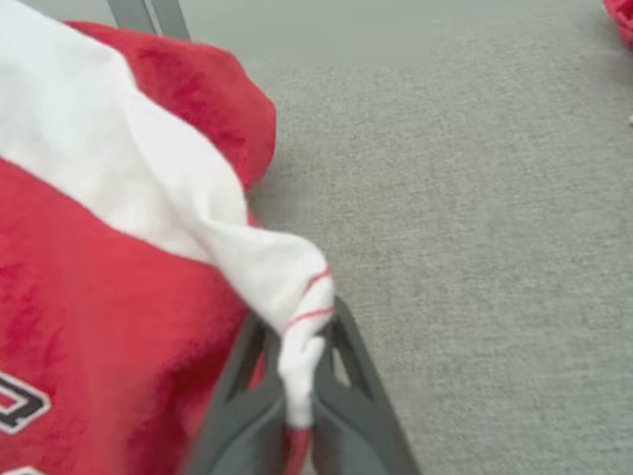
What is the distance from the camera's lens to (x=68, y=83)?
0.119 meters

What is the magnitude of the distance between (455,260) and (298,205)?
70mm

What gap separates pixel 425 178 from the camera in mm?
244

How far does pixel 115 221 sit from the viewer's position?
0.114 meters

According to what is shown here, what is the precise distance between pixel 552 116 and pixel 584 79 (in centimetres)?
3.7

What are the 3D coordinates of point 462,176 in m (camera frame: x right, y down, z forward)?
(0.058, -0.024, 0.242)

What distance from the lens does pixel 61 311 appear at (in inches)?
4.38

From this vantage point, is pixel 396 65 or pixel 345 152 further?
pixel 396 65

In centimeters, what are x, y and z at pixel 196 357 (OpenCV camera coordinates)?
(-2.3, 2.3, 11.0)

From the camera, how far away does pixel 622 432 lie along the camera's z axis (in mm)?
154

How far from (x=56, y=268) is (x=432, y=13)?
2.085ft

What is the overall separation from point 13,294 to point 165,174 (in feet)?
0.126

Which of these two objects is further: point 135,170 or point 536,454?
point 536,454

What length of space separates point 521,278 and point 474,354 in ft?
0.115

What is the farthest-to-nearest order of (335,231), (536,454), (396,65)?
(396,65)
(335,231)
(536,454)

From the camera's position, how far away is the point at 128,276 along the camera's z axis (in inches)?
4.38

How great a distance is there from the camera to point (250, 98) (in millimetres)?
224

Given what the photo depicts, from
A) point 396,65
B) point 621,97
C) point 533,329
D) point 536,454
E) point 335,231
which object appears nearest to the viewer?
point 536,454

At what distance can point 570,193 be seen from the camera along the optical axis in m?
0.224

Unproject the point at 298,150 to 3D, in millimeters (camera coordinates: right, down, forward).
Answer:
(-9, -41, 279)

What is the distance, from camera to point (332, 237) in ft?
0.742

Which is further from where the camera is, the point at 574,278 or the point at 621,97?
the point at 621,97
